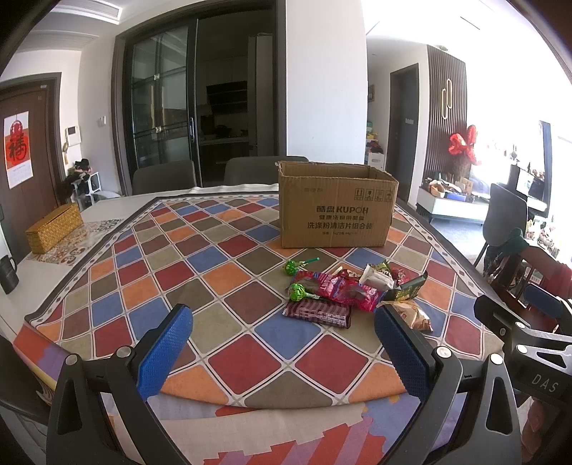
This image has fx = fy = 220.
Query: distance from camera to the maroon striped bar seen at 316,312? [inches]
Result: 11.5 in
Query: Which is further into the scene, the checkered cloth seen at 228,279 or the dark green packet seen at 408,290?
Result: The checkered cloth
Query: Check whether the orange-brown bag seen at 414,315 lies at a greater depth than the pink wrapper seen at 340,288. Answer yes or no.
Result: No
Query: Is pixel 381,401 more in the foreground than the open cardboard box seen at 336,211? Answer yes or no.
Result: Yes
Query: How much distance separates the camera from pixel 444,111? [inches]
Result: 68.2 in
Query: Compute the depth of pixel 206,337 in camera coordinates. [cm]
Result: 26.1 cm
